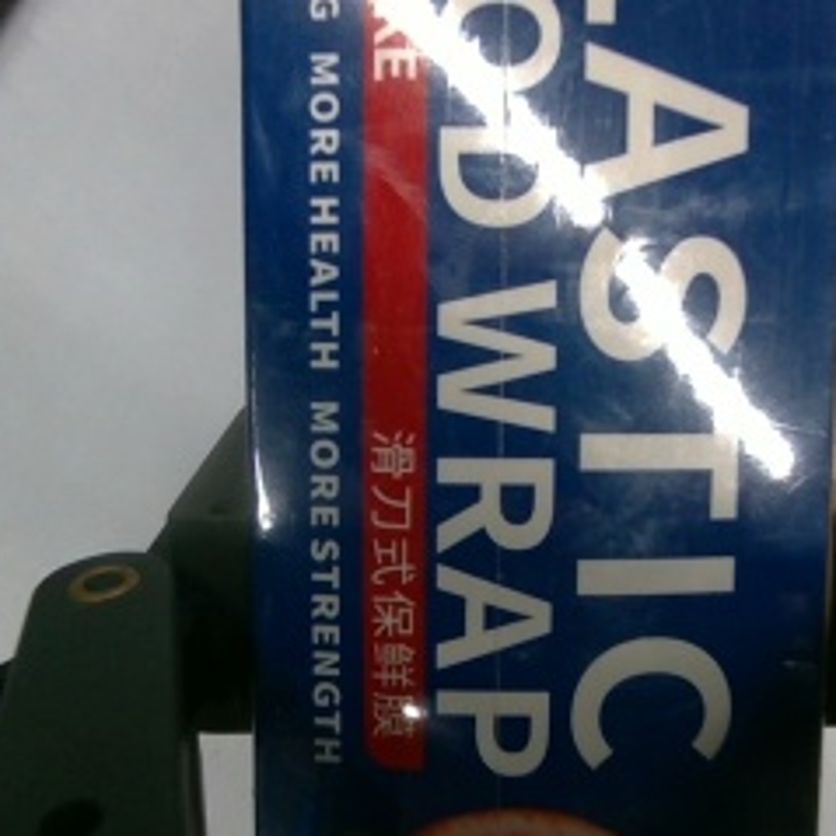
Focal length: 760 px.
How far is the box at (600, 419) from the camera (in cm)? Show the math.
Real size ≈ 5.0 cm
Opposite edges: (250, 419), (834, 419)
Size in the image = 834 − 250 = 584 px
Depth = focal length × real size / size in the image = 760 × 5.0 / 584 = 6.5 cm
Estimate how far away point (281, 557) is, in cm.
6.7
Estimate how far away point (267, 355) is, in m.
0.065
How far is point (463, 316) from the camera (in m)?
0.064
